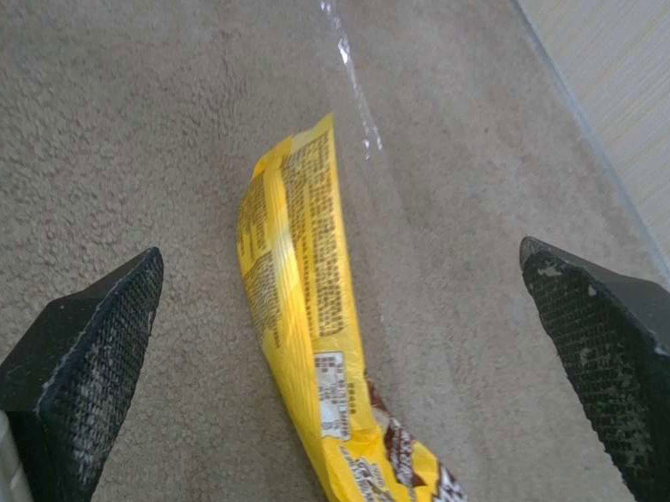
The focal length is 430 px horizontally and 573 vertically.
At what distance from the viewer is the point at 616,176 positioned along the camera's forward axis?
0.601 metres

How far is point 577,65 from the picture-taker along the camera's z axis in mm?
641

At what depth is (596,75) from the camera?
0.618 metres

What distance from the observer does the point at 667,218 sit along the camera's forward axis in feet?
1.790

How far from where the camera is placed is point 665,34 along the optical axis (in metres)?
0.539

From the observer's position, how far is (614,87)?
0.596m
